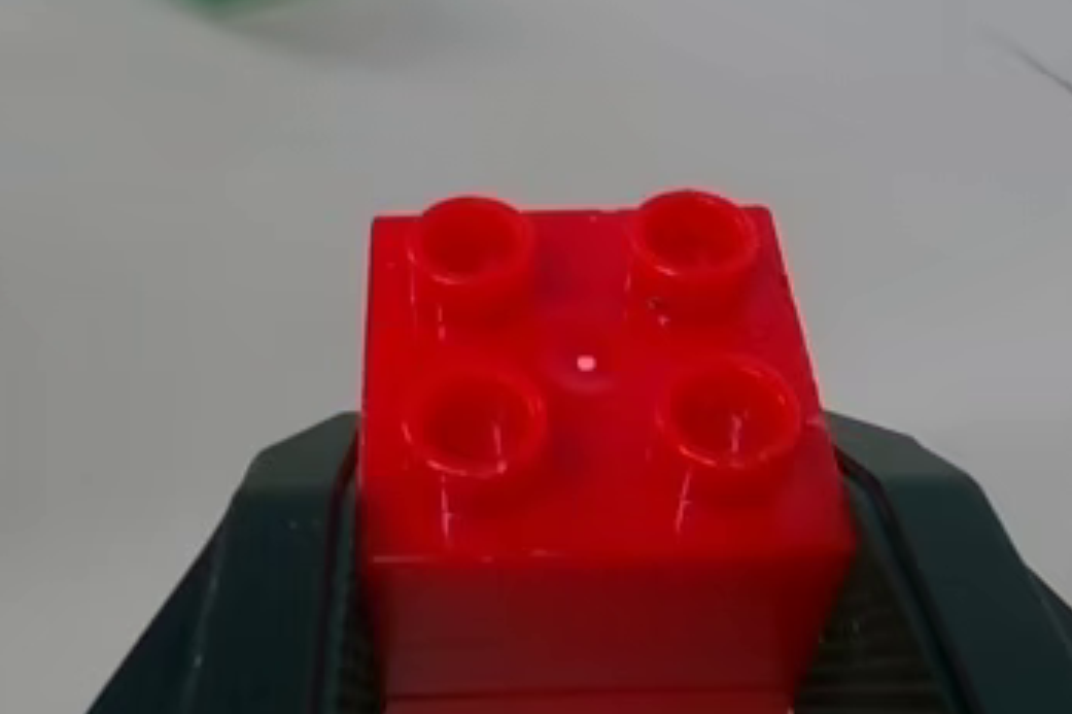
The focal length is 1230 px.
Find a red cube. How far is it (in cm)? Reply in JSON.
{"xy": [607, 523], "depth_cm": 7.3}
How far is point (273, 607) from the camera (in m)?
0.07
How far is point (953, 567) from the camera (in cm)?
6.9
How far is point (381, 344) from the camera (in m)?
0.08
